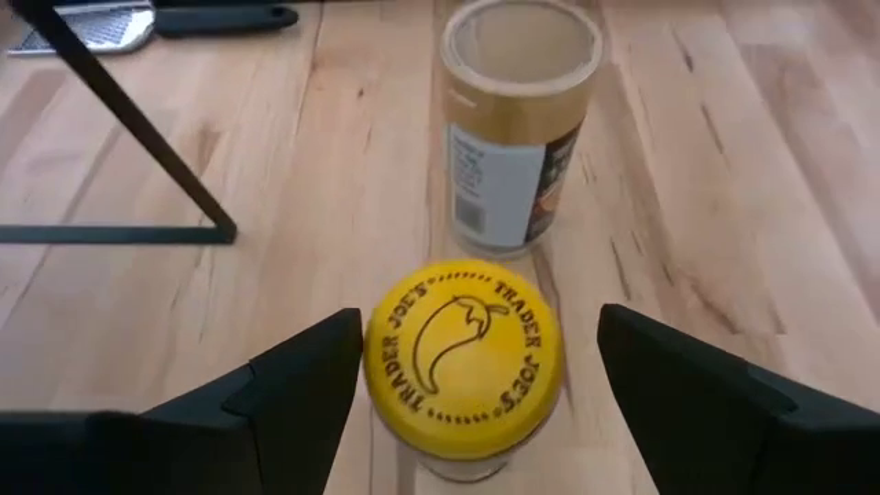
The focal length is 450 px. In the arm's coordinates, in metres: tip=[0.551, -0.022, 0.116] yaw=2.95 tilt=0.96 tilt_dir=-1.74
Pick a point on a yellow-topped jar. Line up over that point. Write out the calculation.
Yellow-topped jar: at (464, 360)
Going straight down, the gripper lands at: (484, 329)
Error right in the image ≈ -0.005 m
Error up in the image ≈ -0.008 m
Image right, in the arm's axes = (cos(yaw), sin(yaw)) = (cos(2.95), sin(2.95)) = (-0.982, 0.190)
Image up, in the arm's axes = (-sin(yaw), cos(yaw)) = (-0.190, -0.982)
Move = error right × image right + error up × image up = -0.005 × (-0.982, 0.190) + (-0.008) × (-0.190, -0.982) = (0.006, 0.007) m
New position = tip + move = (0.551, -0.022) + (0.006, 0.007) = (0.557, -0.015) m
Distance to move = √(0.006² + 0.007²) = 0.009 m
Lined up already (within 0.02 m)? 0.009 < 0.02, so yes
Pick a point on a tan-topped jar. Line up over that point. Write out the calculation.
Tan-topped jar: at (523, 125)
Going straight down, the gripper lands at: (484, 329)
Error right in the image ≈ 0.018 m
Error up in the image ≈ 0.081 m
Image right, in the arm's axes = (cos(yaw), sin(yaw)) = (cos(2.95), sin(2.95)) = (-0.982, 0.190)
Image up, in the arm's axes = (-sin(yaw), cos(yaw)) = (-0.190, -0.982)
Move = error right × image right + error up × image up = 0.018 × (-0.982, 0.190) + 0.081 × (-0.190, -0.982) = (-0.033, -0.076) m
New position = tip + move = (0.551, -0.022) + (-0.033, -0.076) = (0.518, -0.098) m
Distance to move = √((-0.033)² + (-0.076)²) = 0.083 m
Lined up already (within 0.02 m)? 0.083 ≥ 0.02, so no
